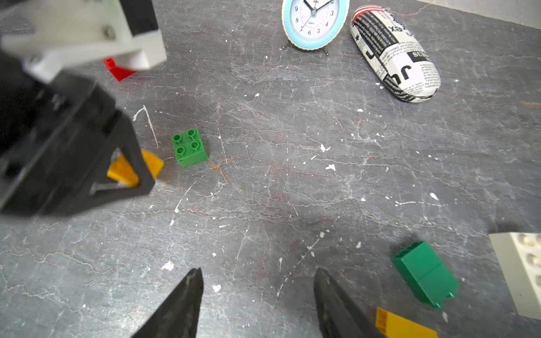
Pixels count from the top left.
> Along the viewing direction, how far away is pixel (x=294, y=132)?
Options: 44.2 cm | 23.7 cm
23.7 cm
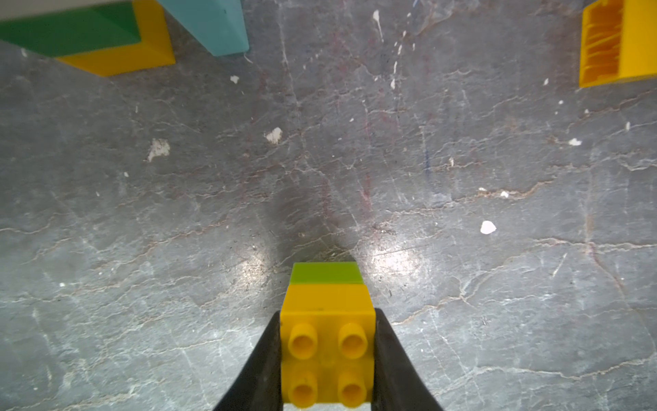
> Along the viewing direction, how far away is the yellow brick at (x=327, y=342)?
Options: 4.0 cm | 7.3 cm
7.3 cm
